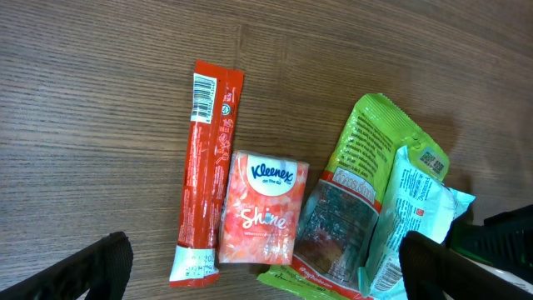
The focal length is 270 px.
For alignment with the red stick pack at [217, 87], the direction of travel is left.
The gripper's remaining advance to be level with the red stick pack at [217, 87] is 4.6 inches.
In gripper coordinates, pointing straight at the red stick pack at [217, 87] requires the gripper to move up.
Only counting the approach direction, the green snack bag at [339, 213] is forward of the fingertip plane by 3.7 inches.
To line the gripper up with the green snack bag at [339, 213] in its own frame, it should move 2.2 inches right and 2.4 inches down.
